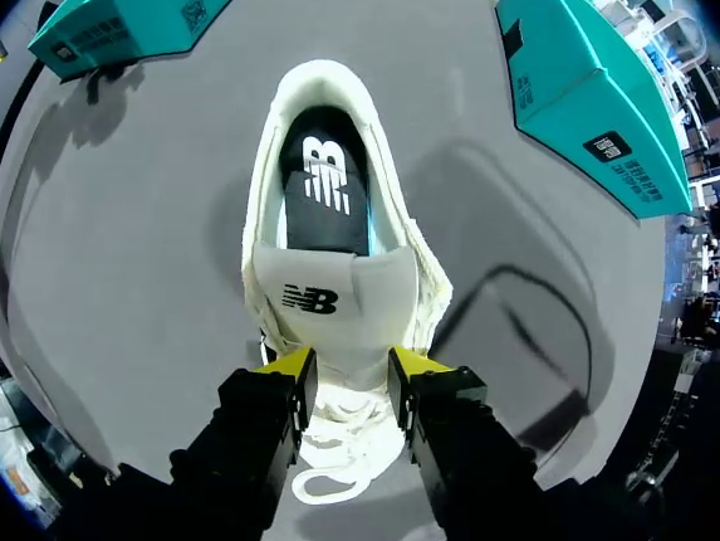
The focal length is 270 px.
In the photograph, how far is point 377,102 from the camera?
0.710 feet

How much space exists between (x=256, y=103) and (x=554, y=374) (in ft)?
1.484

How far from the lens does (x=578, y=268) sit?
25.4 cm

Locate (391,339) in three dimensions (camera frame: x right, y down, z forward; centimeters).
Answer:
(1.3, 2.9, 10.9)

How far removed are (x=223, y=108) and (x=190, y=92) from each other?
55 mm

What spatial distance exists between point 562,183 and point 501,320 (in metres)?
0.192

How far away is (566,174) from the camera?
25.1 centimetres

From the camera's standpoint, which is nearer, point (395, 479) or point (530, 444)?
point (395, 479)

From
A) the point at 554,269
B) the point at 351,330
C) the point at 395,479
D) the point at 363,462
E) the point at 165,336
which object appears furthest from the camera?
the point at 554,269

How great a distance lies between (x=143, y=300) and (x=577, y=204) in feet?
1.651

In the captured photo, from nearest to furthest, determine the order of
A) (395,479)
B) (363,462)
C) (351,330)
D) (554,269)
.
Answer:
1. (351,330)
2. (363,462)
3. (395,479)
4. (554,269)

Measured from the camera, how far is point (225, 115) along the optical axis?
0.197m

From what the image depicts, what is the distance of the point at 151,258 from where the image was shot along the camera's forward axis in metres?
0.190

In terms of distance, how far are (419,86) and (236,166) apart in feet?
0.646

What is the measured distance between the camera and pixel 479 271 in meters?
0.232

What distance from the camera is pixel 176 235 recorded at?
194 millimetres

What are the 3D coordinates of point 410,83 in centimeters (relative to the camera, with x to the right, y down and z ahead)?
(5.3, -18.9, 22.1)

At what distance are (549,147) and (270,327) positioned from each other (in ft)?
1.161

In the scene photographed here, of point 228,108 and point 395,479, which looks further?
point 395,479

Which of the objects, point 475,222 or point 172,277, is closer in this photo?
point 172,277

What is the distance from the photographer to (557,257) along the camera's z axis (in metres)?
0.248

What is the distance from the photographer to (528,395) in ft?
0.810

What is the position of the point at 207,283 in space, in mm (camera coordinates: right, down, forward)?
(-128, 13, 199)
